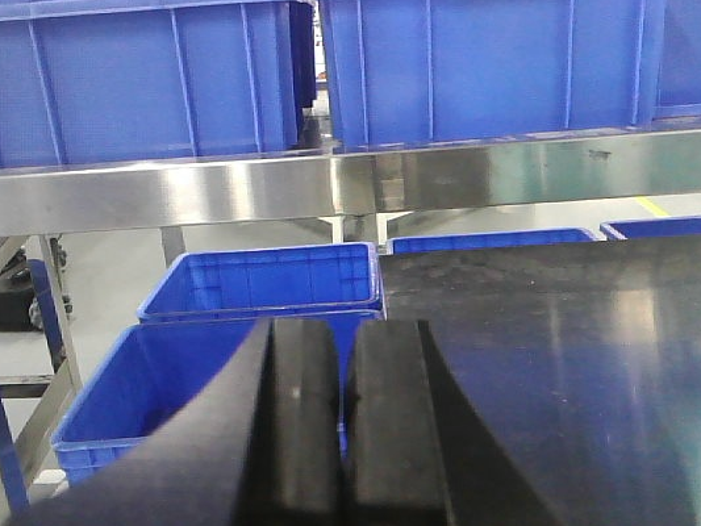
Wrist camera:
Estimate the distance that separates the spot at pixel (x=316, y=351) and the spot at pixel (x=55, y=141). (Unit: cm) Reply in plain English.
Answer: Straight-line distance, the spot at pixel (x=316, y=351) to the spot at pixel (x=55, y=141): 59.2 cm.
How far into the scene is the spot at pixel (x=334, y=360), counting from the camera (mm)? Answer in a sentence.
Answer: The distance between the lens and the spot at pixel (x=334, y=360) is 112 mm.
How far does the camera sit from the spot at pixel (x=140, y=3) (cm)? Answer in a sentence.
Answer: In this image, the depth of the spot at pixel (x=140, y=3) is roughly 56.3 cm.
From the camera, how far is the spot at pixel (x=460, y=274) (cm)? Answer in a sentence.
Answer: From the viewpoint of this photo, the spot at pixel (x=460, y=274) is 56.9 cm away.
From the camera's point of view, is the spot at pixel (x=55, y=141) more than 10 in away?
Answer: Yes
